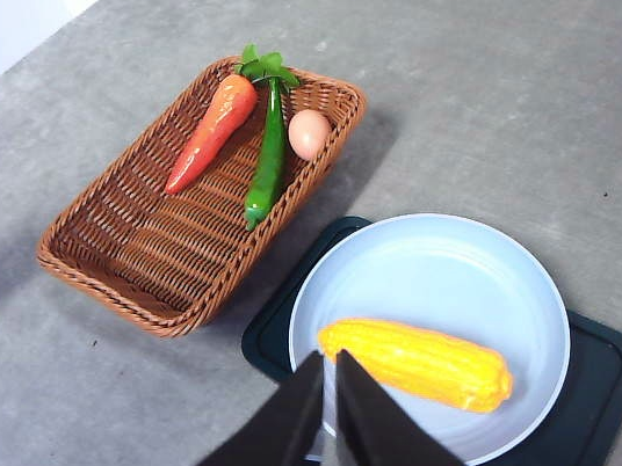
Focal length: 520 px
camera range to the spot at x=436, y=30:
623 mm
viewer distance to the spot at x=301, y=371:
107 mm
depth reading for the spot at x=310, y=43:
663 mm
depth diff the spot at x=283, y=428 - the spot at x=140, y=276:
-404 mm
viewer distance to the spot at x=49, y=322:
494 mm
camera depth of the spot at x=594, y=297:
393 mm
